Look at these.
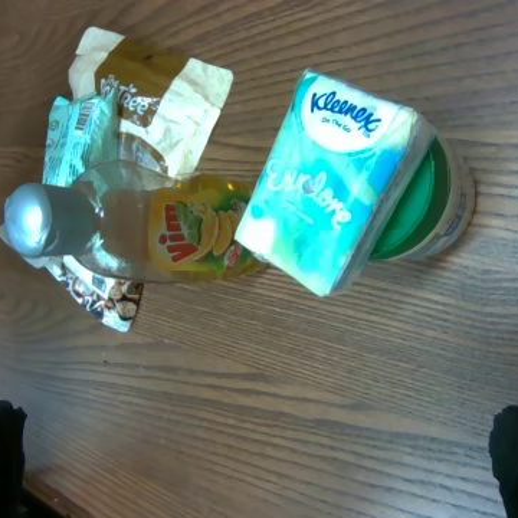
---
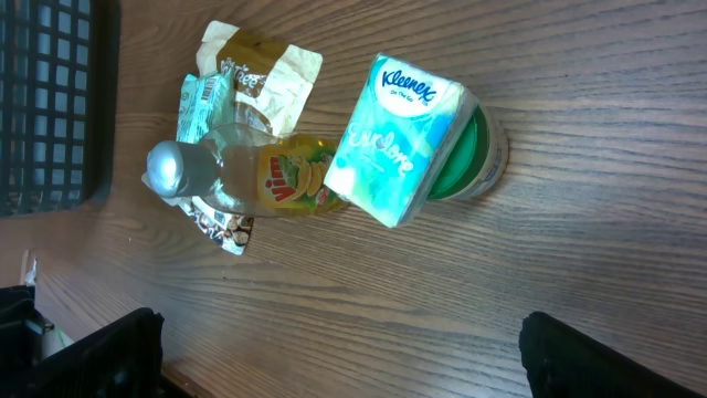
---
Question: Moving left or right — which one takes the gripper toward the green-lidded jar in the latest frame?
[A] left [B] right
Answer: [B]

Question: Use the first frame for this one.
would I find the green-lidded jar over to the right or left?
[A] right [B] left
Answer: [A]

